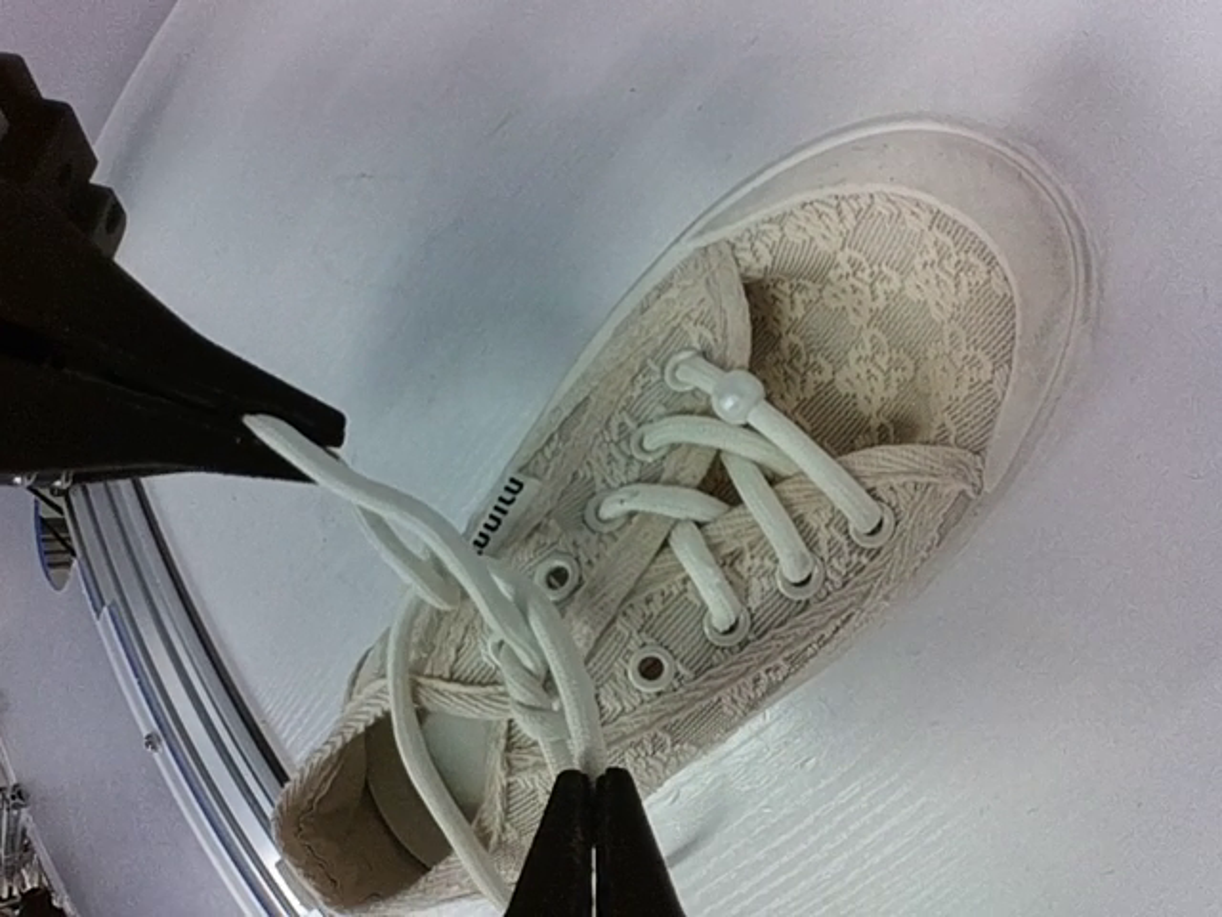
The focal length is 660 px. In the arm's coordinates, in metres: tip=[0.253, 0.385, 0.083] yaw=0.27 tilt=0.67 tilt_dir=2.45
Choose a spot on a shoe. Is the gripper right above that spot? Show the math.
Shoe: at (837, 472)
Where the gripper would land: (663, 739)
Gap right in the image ~ 0.031 m
Gap up in the image ~ 0.049 m
Image right, in the arm's axes = (cos(yaw), sin(yaw)) = (cos(0.27), sin(0.27)) = (0.964, 0.267)
Image up, in the arm's axes = (-sin(yaw), cos(yaw)) = (-0.267, 0.964)
Move = gap right * image right + gap up * image up = 0.031 * (0.964, 0.267) + 0.049 * (-0.267, 0.964) = (0.017, 0.056) m
Goal = tip + move = (0.253, 0.385) + (0.017, 0.056) = (0.270, 0.441) m
Distance to move = sqrt(0.017**2 + 0.056**2) = 0.059 m
Lined up (within 0.02 m)? 0.059 >= 0.02, so no
